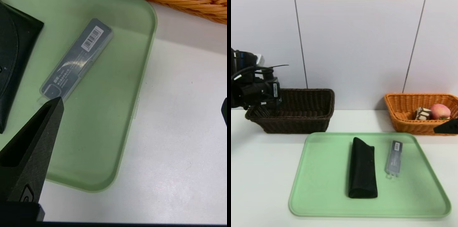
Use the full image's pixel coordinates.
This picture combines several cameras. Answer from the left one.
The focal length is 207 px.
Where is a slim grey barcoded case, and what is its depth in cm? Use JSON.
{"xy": [77, 58], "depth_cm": 27.3}
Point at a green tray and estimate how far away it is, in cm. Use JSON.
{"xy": [97, 125], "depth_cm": 28.8}
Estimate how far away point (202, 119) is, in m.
0.28
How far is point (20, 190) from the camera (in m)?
0.07
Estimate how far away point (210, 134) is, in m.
0.28
